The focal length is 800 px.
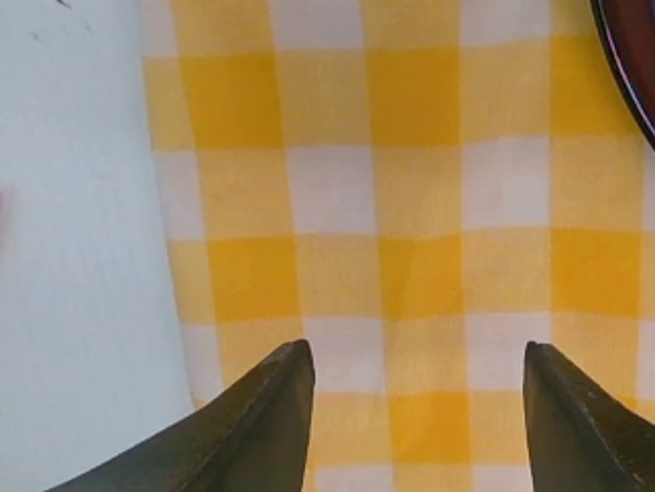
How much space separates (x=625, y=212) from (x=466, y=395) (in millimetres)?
72

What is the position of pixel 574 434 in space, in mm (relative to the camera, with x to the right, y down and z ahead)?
(31, 24, 97)

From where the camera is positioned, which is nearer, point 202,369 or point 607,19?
point 607,19

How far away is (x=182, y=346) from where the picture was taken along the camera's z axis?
0.851ft

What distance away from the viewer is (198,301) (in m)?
0.238

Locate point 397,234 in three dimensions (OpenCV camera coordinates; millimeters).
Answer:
(20, -3, 220)

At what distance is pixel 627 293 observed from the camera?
21.1 cm

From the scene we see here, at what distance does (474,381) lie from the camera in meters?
0.232

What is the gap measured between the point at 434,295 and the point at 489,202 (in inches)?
1.25

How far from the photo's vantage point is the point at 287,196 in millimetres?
222

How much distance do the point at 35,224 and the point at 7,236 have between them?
0.037ft

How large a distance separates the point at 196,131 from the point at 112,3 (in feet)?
0.140

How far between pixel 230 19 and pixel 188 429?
133 mm

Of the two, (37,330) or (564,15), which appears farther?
(37,330)

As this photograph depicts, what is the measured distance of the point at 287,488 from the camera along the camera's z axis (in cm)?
12.4

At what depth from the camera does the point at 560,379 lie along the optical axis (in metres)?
0.117

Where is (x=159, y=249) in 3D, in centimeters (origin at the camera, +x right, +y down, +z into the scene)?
(-5.0, 0.1, 24.9)

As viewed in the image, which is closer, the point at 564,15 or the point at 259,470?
the point at 259,470

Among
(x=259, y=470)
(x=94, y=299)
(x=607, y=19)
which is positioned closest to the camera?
(x=259, y=470)

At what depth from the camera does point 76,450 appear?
0.284m

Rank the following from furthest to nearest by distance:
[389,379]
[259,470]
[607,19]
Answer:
[389,379] > [607,19] > [259,470]

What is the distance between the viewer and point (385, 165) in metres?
0.213

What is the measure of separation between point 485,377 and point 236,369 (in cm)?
7.4
